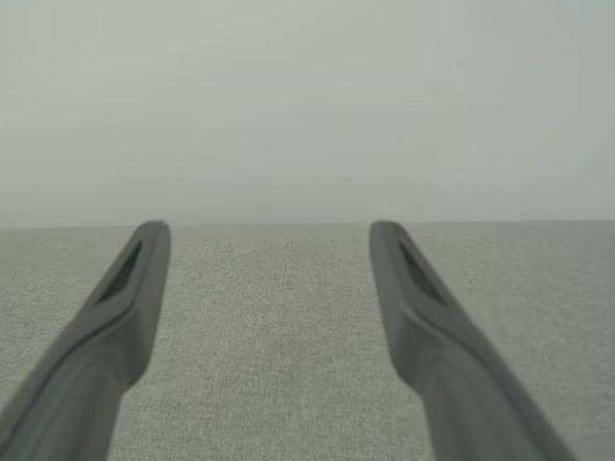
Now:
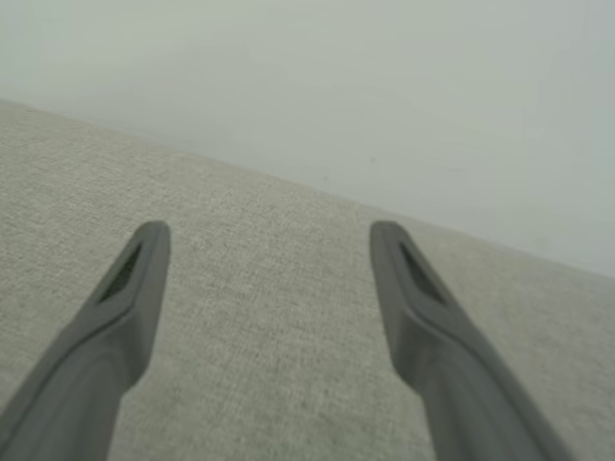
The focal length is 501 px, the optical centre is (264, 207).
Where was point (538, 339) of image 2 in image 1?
[368, 269]
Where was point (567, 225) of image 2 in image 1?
[430, 193]
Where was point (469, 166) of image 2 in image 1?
[356, 175]
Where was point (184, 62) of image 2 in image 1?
[150, 162]
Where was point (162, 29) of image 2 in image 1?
[129, 146]
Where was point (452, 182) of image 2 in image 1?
[349, 188]
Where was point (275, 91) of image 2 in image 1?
[217, 164]
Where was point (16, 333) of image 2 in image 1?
hidden
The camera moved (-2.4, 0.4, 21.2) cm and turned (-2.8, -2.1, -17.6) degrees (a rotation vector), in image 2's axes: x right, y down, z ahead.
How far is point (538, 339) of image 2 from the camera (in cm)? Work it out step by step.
Same point in image 1: (368, 269)
Lens distortion: small
Without the rotation = (368, 269) rotated by (2.8, 2.1, 17.6) degrees = (366, 276)
Parallax in x = 366 - 538 = -172 px
Pixels from centre = 366 - 264 = 102 px
Depth = (focal length * move right - pixels from centre * move ahead) / parallax = (501 * (-2.4) - 102 * 21.2) / (-172) = (-1202.4 - 2162.4) / (-172) = -3364.8 / (-172) = 19.6 cm
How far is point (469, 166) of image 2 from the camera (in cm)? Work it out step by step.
Same point in image 1: (356, 175)
Lens distortion: small
Without the rotation = (356, 175) rotated by (2.8, 2.1, 17.6) degrees = (384, 183)
Parallax in x = 384 - 469 = -85 px
Pixels from centre = 384 - 264 = 120 px
Depth = (focal length * move right - pixels from centre * move ahead) / parallax = (501 * (-2.4) - 120 * 21.2) / (-85) = (-1202.4 - 2544) / (-85) = -3746.4 / (-85) = 44.1 cm
